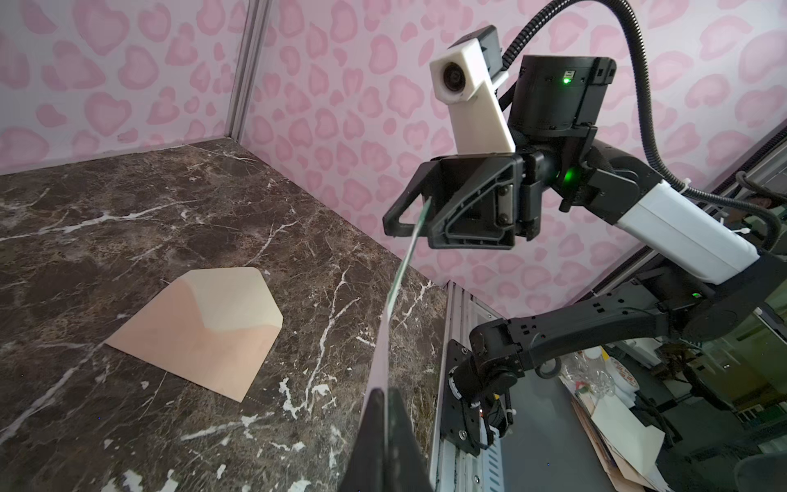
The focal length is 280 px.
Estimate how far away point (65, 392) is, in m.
0.265
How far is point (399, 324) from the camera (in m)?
0.560
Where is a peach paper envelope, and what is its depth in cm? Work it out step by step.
Position in the image: (206, 330)
Edges: (176, 374), (223, 268)
Span in pixels = √((223 - 176)² + (374 - 268)²) = 116 px
True span ≈ 15.5 cm
Depth = focal length × true span / span in pixels = 280 × 15.5 / 116 = 37.4 cm
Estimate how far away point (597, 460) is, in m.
0.561
